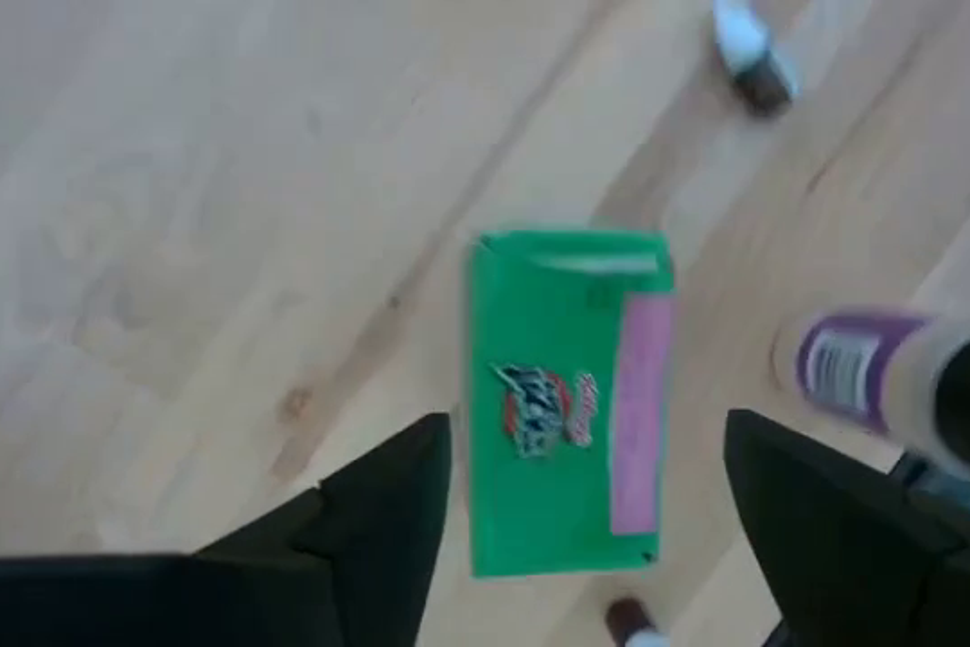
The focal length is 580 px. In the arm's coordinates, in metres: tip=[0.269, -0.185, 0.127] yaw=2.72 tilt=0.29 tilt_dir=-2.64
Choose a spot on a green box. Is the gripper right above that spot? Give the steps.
Green box: at (570, 396)
Spot straight below the gripper: (567, 411)
Offset right in the picture ≈ 0.001 m
Offset up in the picture ≈ 0.003 m
Picture right, in the arm's axes = (cos(yaw), sin(yaw)) = (cos(2.72), sin(2.72)) = (-0.912, 0.409)
Picture up, in the arm's axes = (-sin(yaw), cos(yaw)) = (-0.409, -0.912)
Move = offset right · picture right + offset up · picture up = 0.001 · (-0.912, 0.409) + 0.003 · (-0.409, -0.912) = (-0.002, -0.002) m
Target = tip + move = (0.269, -0.185) + (-0.002, -0.002) = (0.267, -0.187) m
Length of the move = √((-0.002)² + (-0.002)²) = 0.003 m
Lined up (within 0.02 m)? 0.003 < 0.02, so yes
